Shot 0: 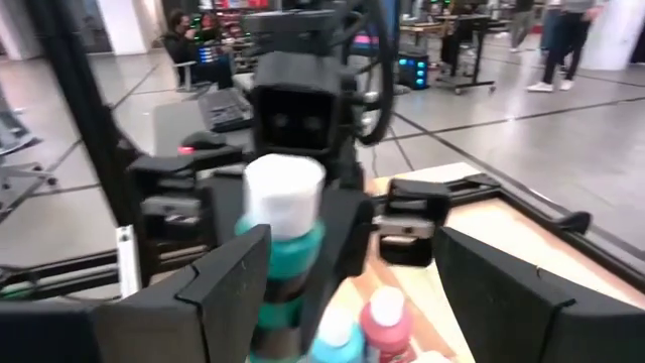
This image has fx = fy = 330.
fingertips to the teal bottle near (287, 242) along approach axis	8 mm
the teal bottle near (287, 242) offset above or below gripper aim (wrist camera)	6 mm down
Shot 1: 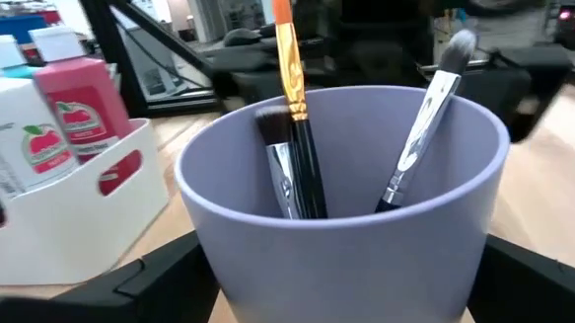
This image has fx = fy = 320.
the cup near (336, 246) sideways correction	6 mm to the left
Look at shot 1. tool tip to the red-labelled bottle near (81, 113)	241 mm
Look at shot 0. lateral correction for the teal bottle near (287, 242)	23 mm to the left
